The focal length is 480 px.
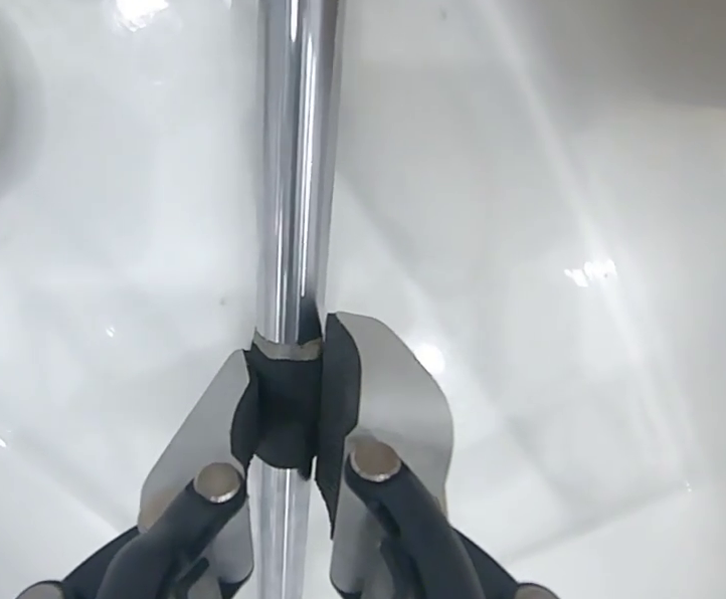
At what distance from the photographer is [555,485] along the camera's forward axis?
16.6 centimetres

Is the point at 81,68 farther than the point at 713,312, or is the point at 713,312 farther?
the point at 713,312

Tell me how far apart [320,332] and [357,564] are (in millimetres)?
49

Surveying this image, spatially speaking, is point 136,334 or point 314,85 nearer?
point 314,85

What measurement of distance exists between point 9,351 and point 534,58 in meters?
0.156

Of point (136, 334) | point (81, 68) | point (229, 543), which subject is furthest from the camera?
point (136, 334)

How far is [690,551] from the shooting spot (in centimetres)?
18.2

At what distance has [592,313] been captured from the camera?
5.40 inches

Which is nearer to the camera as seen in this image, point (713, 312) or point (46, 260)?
point (46, 260)

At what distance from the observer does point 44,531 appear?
158 mm

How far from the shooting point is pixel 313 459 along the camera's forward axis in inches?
4.81

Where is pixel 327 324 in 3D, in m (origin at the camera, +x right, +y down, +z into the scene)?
(-0.009, 0.007, 0.109)

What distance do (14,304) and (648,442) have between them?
196 millimetres

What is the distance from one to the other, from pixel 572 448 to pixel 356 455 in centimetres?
10.5

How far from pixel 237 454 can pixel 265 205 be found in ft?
0.167

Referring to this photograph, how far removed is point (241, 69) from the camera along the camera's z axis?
0.344ft

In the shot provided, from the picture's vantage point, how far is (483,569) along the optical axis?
0.074 metres

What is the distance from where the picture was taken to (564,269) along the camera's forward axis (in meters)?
0.131

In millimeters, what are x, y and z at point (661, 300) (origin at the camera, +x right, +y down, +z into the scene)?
(80, 1, 136)

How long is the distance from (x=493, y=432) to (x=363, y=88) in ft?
0.355

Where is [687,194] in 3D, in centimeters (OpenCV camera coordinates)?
(7.9, -2.5, 12.3)

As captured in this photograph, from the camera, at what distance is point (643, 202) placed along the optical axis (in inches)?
4.85

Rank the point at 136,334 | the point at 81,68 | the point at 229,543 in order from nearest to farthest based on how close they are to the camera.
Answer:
1. the point at 229,543
2. the point at 81,68
3. the point at 136,334
